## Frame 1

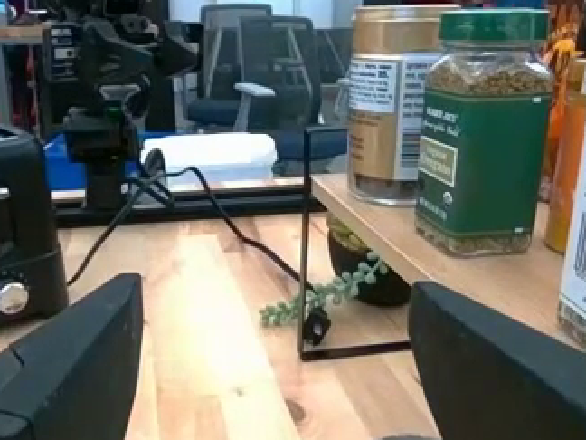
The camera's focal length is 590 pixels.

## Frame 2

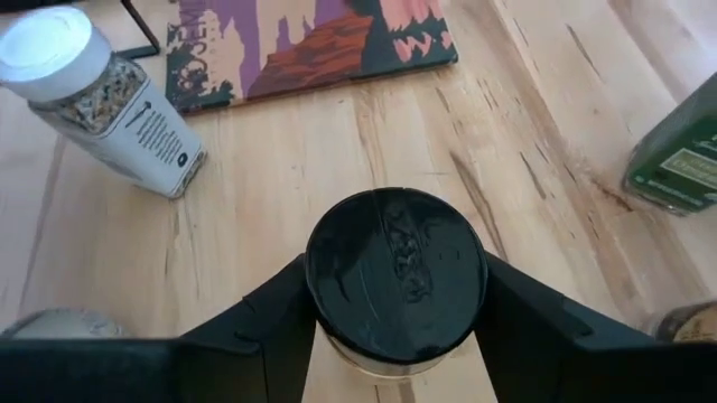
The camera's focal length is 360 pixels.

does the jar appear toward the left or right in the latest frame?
left
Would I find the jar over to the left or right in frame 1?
right
